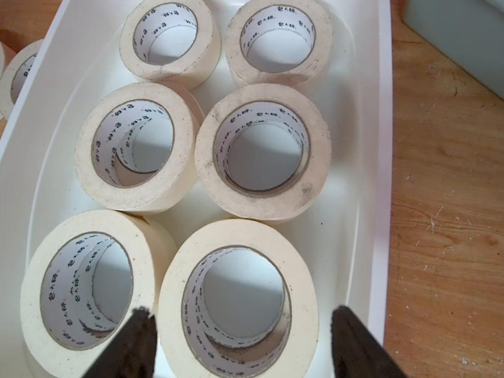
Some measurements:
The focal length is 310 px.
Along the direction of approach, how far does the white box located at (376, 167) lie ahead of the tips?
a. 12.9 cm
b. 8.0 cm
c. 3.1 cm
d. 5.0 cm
a.
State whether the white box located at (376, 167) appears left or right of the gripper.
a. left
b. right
b.
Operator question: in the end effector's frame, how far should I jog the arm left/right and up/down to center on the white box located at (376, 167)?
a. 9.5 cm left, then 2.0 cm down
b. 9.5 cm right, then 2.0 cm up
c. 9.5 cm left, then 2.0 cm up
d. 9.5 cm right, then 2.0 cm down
d.
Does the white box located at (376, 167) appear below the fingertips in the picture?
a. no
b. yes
a.
